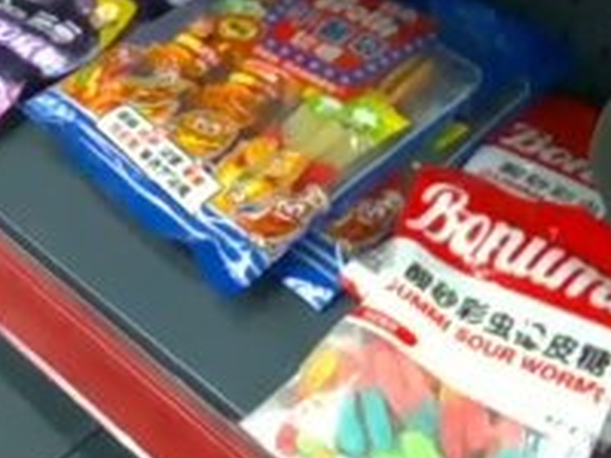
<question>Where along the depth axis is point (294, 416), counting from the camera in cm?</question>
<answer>About 42.8 cm from the camera.</answer>
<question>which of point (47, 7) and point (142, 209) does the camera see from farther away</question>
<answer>Point (47, 7), it's more distant.</answer>
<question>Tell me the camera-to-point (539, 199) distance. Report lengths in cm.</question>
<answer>Point (539, 199) sits about 48.7 cm away.</answer>
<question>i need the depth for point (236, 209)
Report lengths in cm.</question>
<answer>Roughly 46.8 cm from the viewpoint.</answer>
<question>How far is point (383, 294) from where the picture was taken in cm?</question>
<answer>Point (383, 294) sits about 44.1 cm away.</answer>
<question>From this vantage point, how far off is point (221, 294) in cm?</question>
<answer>47.3 cm or so.</answer>
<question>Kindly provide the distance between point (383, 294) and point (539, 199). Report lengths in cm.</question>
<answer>Roughly 9.5 cm.</answer>
